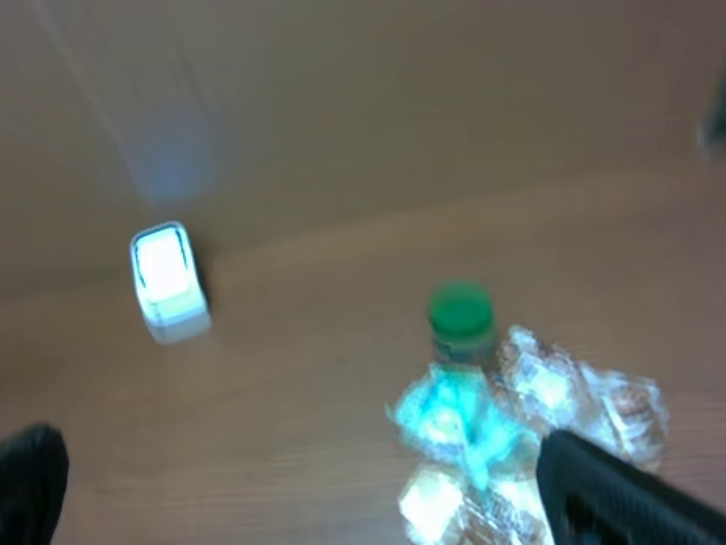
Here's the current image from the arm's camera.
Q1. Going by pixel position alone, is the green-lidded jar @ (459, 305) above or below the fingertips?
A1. above

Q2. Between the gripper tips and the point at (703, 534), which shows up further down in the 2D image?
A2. the point at (703, 534)

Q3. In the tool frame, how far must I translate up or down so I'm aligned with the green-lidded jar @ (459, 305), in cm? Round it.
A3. down by 17 cm

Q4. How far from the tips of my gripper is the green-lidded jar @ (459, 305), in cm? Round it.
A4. 45 cm

